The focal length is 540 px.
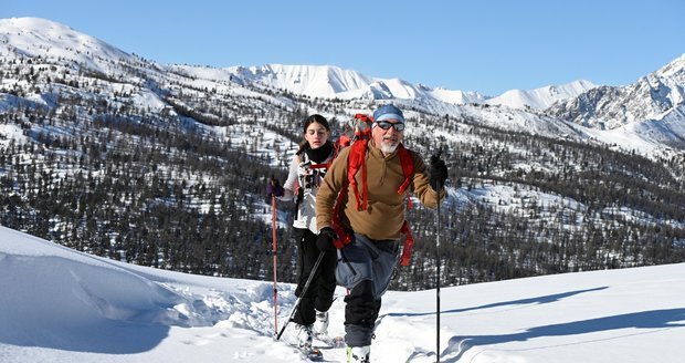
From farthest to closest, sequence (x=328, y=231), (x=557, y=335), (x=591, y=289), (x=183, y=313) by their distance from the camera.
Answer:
(x=591, y=289) > (x=183, y=313) > (x=557, y=335) > (x=328, y=231)

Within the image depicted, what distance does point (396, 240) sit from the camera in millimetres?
5637

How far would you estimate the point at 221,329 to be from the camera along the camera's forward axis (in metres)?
6.99

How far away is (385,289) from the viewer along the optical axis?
18.3ft

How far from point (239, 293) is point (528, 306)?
5582 mm

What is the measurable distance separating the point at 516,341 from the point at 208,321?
187 inches

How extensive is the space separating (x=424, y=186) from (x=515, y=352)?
6.01 feet

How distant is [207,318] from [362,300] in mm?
4189

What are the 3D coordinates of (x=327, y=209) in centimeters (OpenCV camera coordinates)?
(-15, 28, 546)

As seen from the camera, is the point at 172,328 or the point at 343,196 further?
the point at 172,328

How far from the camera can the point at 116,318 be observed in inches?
273

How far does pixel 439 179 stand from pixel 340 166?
39.2 inches

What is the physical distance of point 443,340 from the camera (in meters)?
6.40

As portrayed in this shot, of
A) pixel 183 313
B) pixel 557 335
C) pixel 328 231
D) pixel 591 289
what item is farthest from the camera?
pixel 591 289

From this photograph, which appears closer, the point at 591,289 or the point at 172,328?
the point at 172,328

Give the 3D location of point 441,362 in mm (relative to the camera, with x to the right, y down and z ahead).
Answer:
(1038, 1897, 5723)

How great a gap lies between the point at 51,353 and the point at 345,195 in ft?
10.3

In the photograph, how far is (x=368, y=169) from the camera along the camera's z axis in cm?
541

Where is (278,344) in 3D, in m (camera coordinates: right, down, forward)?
(-0.75, 1.93, 6.45)

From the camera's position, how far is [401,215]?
18.3ft

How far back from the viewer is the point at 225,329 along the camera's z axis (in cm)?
700

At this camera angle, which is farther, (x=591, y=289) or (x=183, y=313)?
(x=591, y=289)

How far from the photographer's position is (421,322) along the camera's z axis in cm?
736
